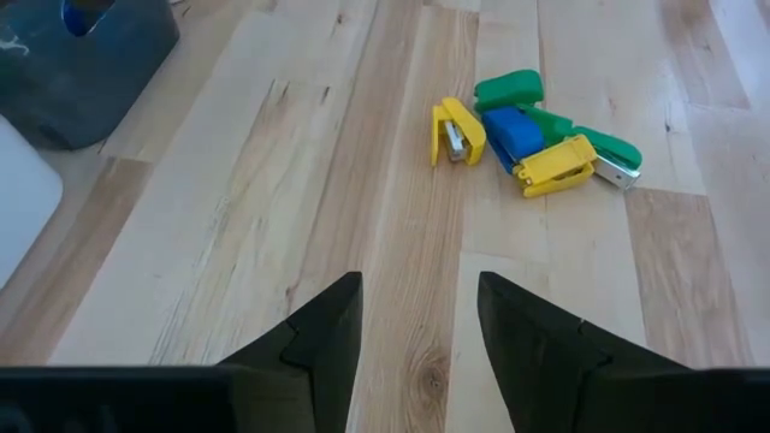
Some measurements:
Along the tool's pointing axis, how far past the tip is the yellow stapler near (455, 124)?
12.7 cm
how much up/down does the arm need to go, in the gripper's frame, to face the yellow stapler near (455, 124) straight on
up: 3.1 cm
Advance the TCP 20 cm along its approach direction: would it remain short of the grey bin near (76, 77)?
nope
Is the grey bin near (76, 77) on the gripper's right or left side?
left
how far left or right do the fingers have to go to be in line with the yellow stapler near (455, 124)
right: 2.7 cm
For pointing straight at the grey bin near (76, 77), is the needed shift up or down in the camera frame?
up
